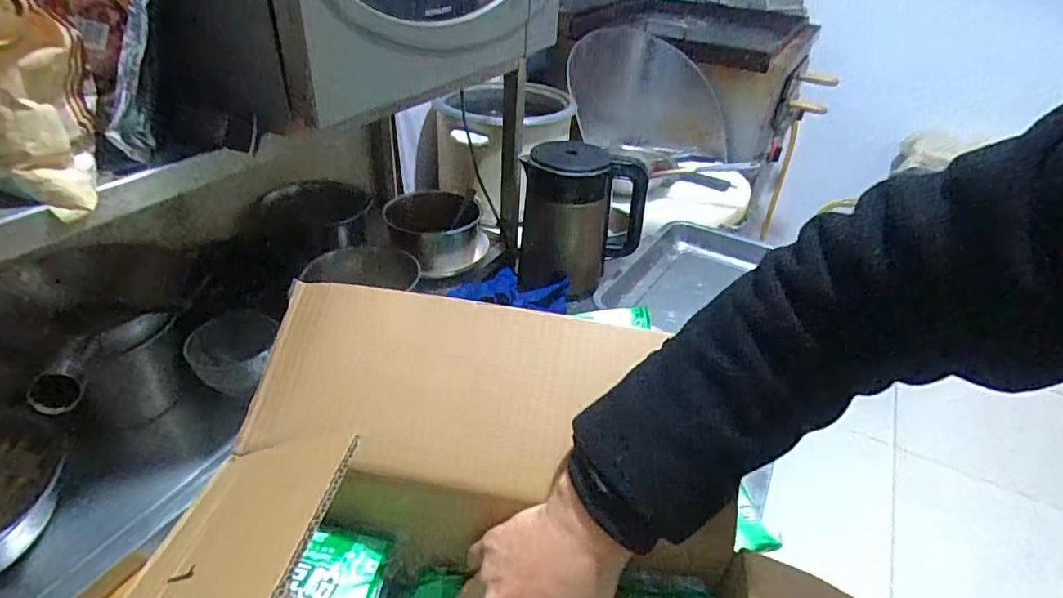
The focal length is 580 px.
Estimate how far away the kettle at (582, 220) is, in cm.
96.0
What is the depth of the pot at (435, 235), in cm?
95.9
